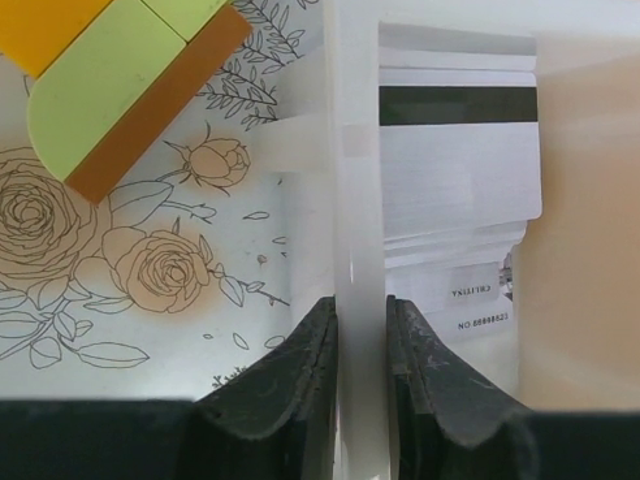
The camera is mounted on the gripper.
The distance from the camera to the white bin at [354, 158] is 12 cm.
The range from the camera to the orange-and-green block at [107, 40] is 14 cm.
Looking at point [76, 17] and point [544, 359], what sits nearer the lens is point [76, 17].
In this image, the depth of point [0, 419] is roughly 3 cm.
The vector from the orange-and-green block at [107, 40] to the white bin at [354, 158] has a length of 7 cm.
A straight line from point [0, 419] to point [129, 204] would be 15 cm long.
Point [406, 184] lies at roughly 18 cm from the camera.
